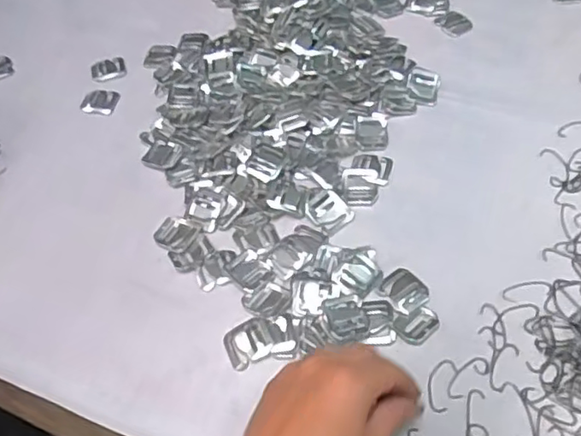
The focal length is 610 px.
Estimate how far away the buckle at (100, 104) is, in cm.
61.2
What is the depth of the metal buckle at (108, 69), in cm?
63.6
